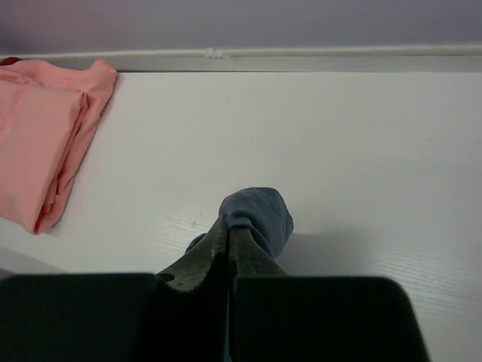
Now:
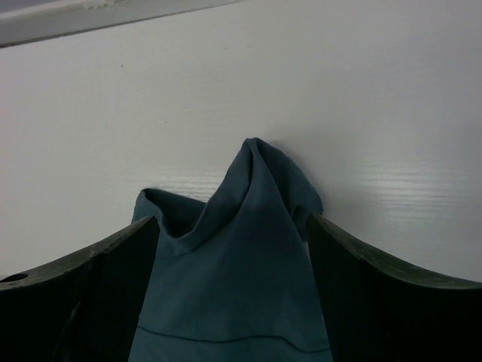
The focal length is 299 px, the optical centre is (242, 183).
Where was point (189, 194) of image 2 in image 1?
hidden
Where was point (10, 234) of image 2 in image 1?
[103, 203]
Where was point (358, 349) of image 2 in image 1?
on the gripper
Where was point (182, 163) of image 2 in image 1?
[255, 170]
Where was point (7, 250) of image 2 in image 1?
[96, 214]
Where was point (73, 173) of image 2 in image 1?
[167, 165]
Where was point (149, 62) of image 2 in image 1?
[245, 99]
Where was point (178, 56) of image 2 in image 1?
[267, 99]
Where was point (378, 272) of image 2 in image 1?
on the gripper
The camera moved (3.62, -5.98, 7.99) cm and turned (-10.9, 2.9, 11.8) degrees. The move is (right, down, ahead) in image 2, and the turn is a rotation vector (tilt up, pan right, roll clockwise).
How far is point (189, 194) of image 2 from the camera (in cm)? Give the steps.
Match in image 1: hidden, so can't triangulate
Depth ≈ 23.6 cm
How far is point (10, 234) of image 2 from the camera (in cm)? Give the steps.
Match in image 1: (103, 203)
Lens distortion: small
Corrected for the turn = (103, 203) rotated by (10.9, -2.9, -11.8) degrees = (86, 176)
Disparity in x = 86 - 10 = 76 px
Pixels from centre = 86 - 242 = -156 px
Depth = (focal length · move right - pixels from centre · move ahead) / disparity = (299 · 3.62 - (-156) · 7.99) / 76 = (1082.38 - (-1246.44)) / 76 = 2328.82 / 76 = 30.6 cm
